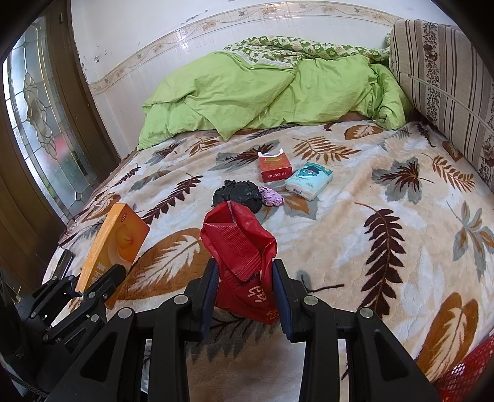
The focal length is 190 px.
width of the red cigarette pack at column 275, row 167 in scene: 5.8 centimetres
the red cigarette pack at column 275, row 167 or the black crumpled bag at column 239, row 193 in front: The black crumpled bag
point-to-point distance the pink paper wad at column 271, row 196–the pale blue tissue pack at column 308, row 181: 6.3 centimetres
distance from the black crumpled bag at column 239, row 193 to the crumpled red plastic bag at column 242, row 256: 17.2 centimetres
